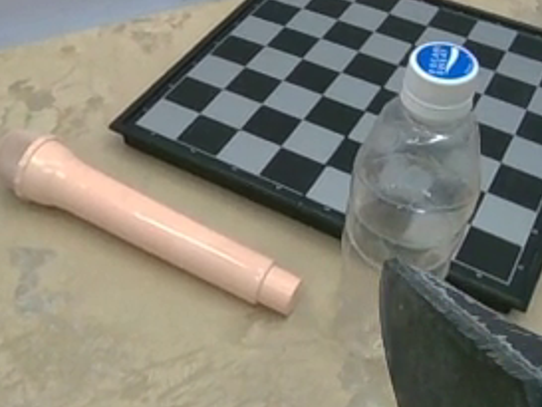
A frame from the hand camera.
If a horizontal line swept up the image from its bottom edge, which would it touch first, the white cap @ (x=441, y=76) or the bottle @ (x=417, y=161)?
the bottle
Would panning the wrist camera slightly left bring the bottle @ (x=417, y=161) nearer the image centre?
no
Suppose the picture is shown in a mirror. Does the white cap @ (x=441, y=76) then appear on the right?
no
